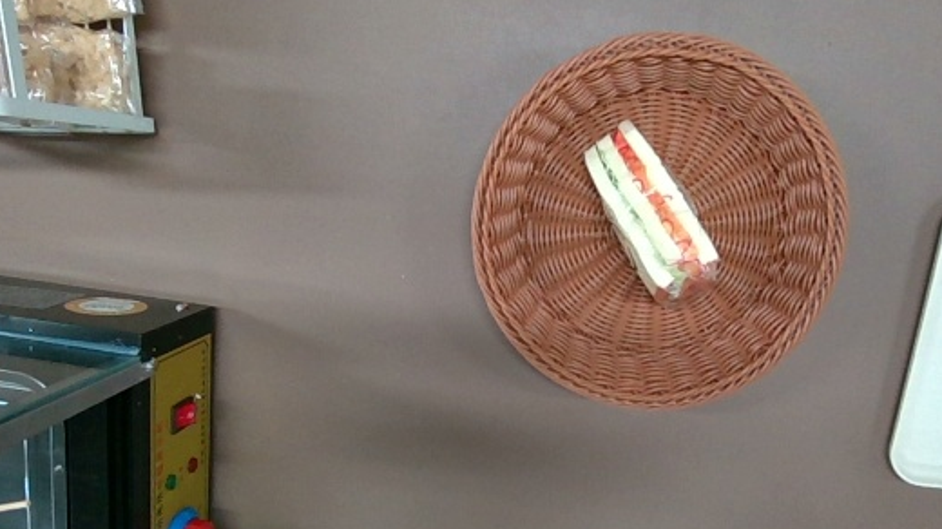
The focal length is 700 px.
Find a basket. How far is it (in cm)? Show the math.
Location: (750, 151)
Endpoints: (659, 33), (659, 406)
Span in the image = 406 − 33 = 373 px
Actual span ≈ 29.1 cm
Depth = focal length × actual span / span in the image = 700 × 29.1 / 373 = 54.6 cm
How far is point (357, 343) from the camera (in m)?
0.646
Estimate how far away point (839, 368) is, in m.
0.630
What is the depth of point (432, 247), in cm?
62.2
